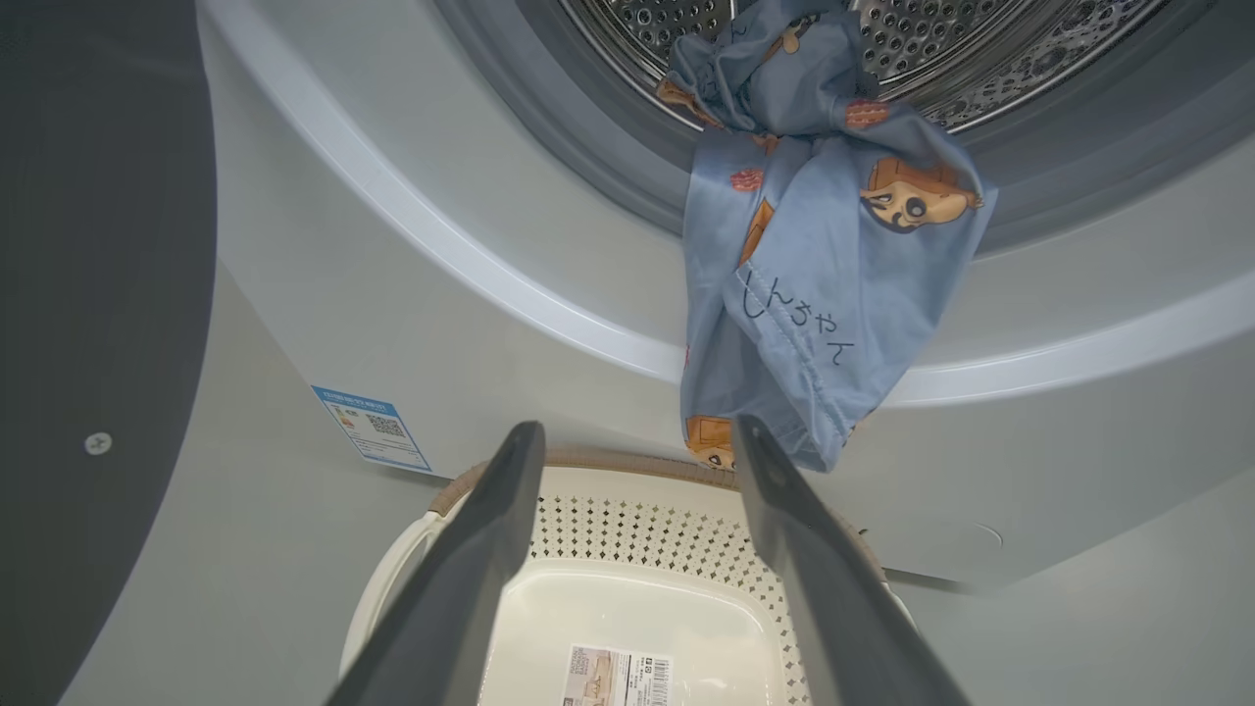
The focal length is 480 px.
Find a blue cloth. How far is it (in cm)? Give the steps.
Pixel: (813, 284)
Edges: (682, 244), (987, 222)
Size in the image = sqrt((987 - 682)^2 + (244 - 222)^2) = 306 px
Actual size ≈ 12.7 cm
Distance = focal length * actual size / size in the image = 480 * 12.7 / 306 = 19.9 cm
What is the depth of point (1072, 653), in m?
0.410
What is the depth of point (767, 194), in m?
0.215
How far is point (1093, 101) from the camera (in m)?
0.200
